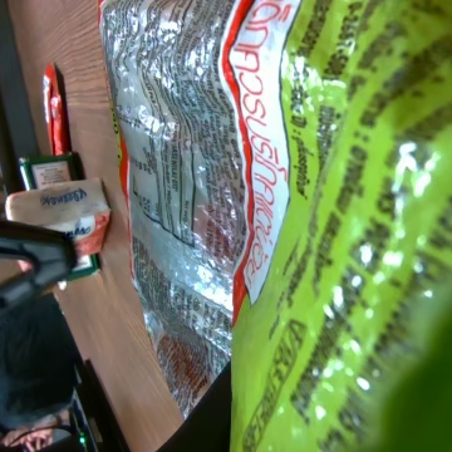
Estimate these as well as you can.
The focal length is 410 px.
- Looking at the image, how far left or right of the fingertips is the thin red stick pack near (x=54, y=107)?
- left 0.173 meters
